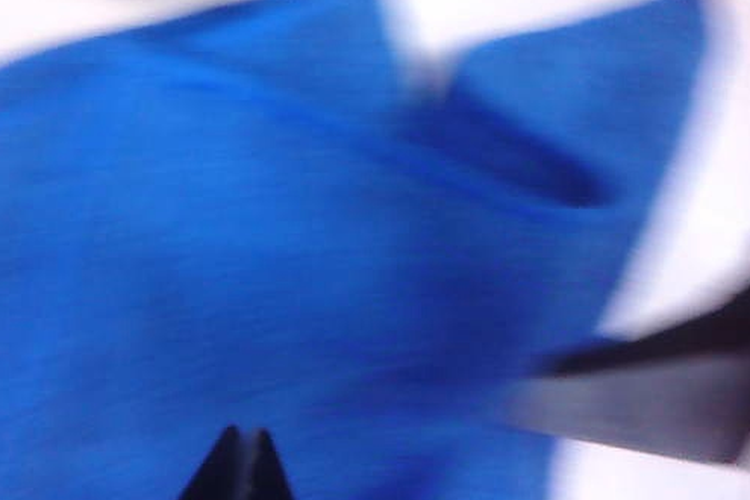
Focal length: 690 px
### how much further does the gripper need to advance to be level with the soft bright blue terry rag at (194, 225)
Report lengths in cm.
Approximately 7.5 centimeters.

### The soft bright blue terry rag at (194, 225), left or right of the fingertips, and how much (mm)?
Probably 21 millimeters left.

